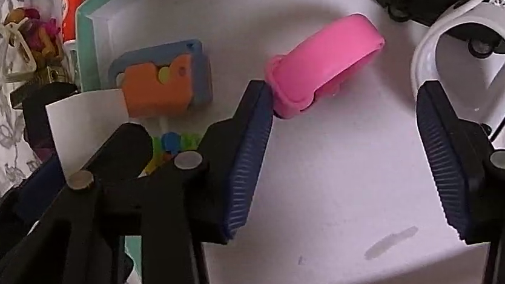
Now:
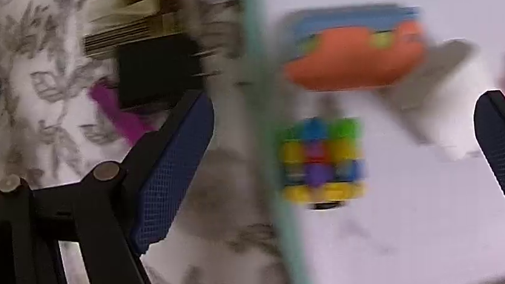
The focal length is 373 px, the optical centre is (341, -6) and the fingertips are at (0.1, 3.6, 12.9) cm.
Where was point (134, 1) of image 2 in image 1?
[27, 61]
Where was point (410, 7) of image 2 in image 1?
[188, 36]
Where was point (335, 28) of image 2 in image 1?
[132, 65]
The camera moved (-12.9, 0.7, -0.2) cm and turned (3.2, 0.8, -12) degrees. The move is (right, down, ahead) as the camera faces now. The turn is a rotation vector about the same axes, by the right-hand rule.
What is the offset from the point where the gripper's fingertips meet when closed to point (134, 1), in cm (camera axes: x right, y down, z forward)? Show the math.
In image 1: (27, 61)
Lens distortion: too large to triangulate
Depth by eye ≈ 20.2 cm
Right of the camera ≈ -12.6 cm
Down from the camera ≈ 0.4 cm
From the fingertips = (right, down, depth) - fingertips = (-12.6, 0.4, 20.2) - (0.1, 3.6, 12.9) = (-12.7, -3.2, 7.3) cm
Between the fingers? no
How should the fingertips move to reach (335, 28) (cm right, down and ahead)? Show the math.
In image 1: (132, 65)
Lens distortion: too large to triangulate
Depth by eye ≈ 19.0 cm
Right of the camera = (x - centre x) × depth / focal length = (335 - 341) × 19.0 / 373 = -0.3 cm
Down from the camera = (y - centre y) × depth / focal length = (28 - (-6)) × 19.0 / 373 = 1.7 cm
From the fingertips = (right, down, depth) - fingertips = (-0.3, 1.7, 19.0) - (0.1, 3.6, 12.9) = (-0.4, -1.9, 6.1) cm
Between the fingers? no
